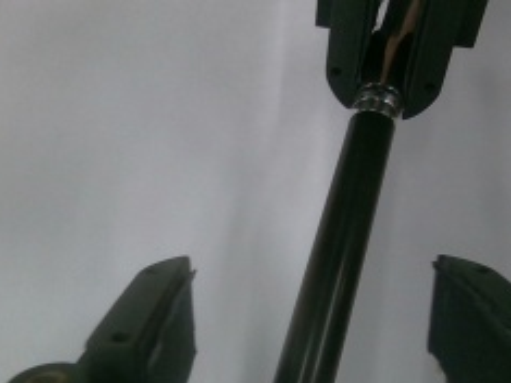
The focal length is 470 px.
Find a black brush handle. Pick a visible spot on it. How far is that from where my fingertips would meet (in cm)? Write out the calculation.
Where the fingertips would meet: at (308, 292), depth ≈ 11.4 cm
Black brush handle: at (303, 381), depth ≈ 9.2 cm
Ahead = object depth − fingertip depth = 9.2 − 11.4 = -2.2 cm
Right of the fingertips ≈ -0.3 cm
Down from the fingertips ≈ 1.6 cm
Distance = √(ahead² + right² + down²) = √((-2.2)² + (-0.3)² + 1.6²) = 2.7 cm
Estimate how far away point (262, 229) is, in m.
0.167
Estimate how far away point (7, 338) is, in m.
0.156
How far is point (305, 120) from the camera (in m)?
0.180
